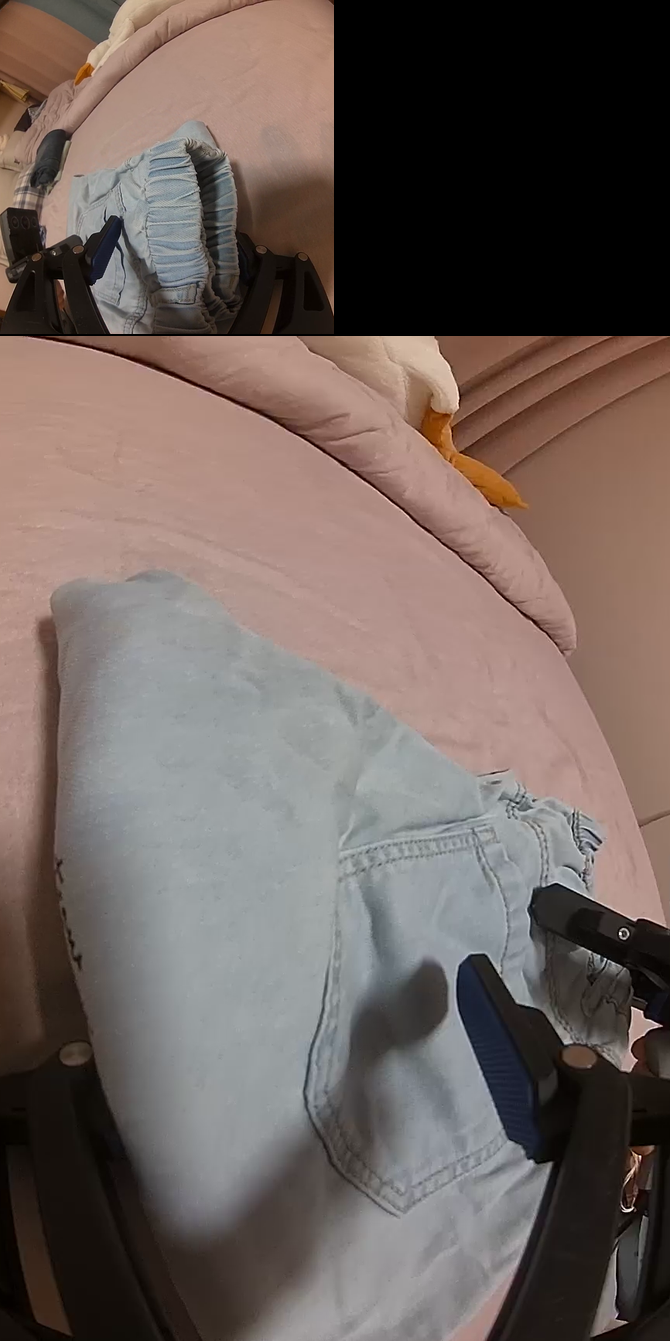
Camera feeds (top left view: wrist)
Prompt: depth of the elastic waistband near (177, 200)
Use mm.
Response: 69 millimetres

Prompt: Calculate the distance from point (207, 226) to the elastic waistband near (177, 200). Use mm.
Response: 25 millimetres

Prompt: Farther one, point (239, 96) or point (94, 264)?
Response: Point (239, 96)

